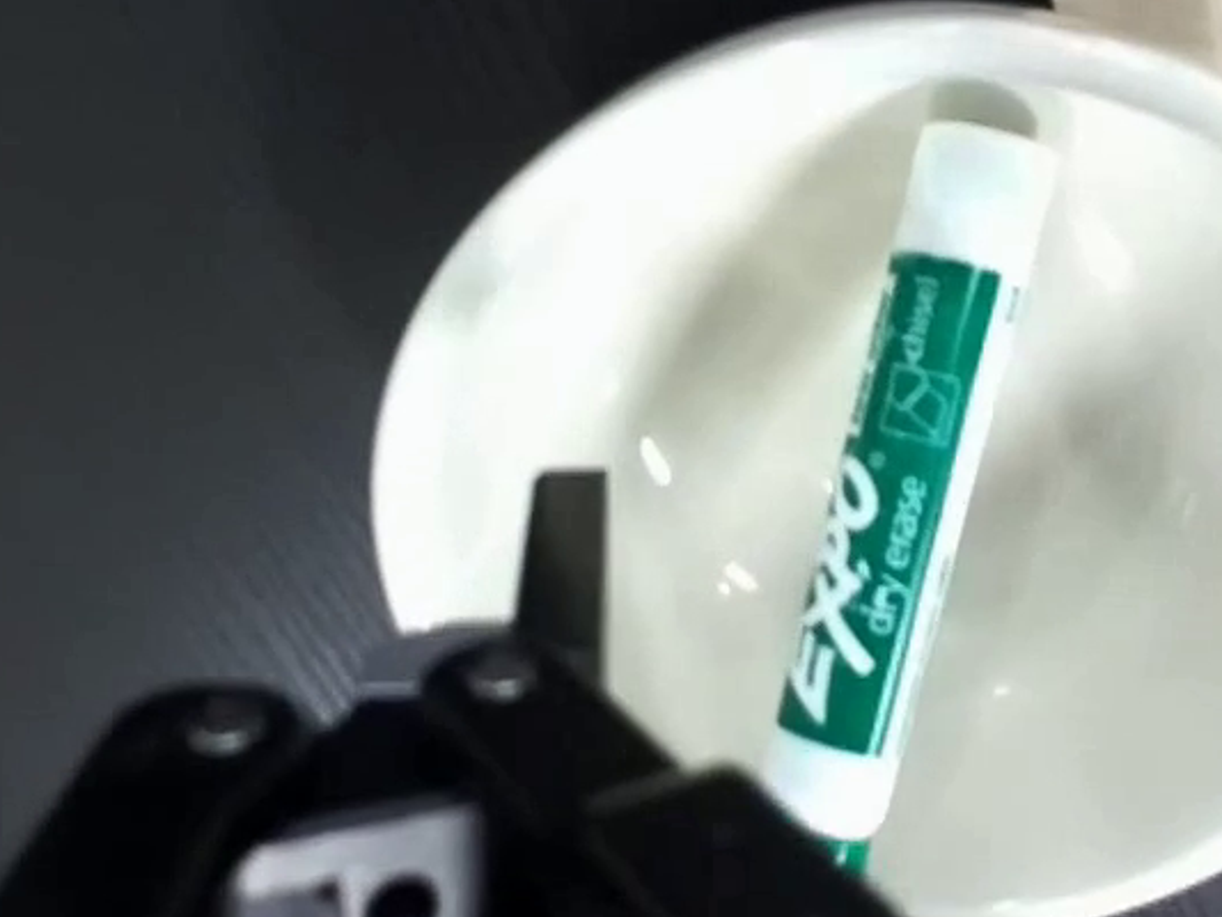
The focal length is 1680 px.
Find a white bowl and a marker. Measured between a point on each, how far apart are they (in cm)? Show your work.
White bowl: at (1177, 500), depth ~ 23.7 cm
Marker: at (913, 477), depth ~ 19.4 cm
Difference in the image plane ~ 4.4 cm
Depth difference = 23.7 - 19.4 = 4.3 cm
Distance = sqrt(difference in the image plane**2 + depth difference**2) = sqrt(4.4**2 + 4.3**2) = 6.2 cm
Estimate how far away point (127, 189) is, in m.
0.25
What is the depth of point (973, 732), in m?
0.24
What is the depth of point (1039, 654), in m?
0.24
